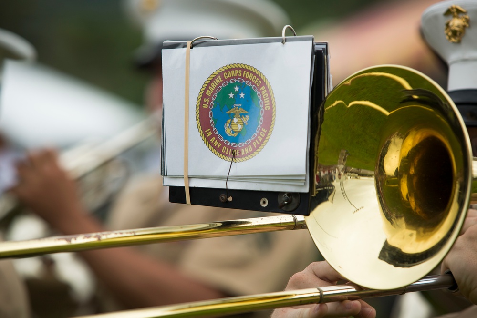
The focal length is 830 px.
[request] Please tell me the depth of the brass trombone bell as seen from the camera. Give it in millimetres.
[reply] Approximately 815 mm.
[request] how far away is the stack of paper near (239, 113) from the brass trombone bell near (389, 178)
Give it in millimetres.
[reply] Approximately 173 mm.
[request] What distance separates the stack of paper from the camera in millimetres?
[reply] Approximately 750 mm.
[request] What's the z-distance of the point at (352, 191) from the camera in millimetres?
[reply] Approximately 801 mm.
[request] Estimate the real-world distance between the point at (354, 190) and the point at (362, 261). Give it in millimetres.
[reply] Approximately 74 mm.
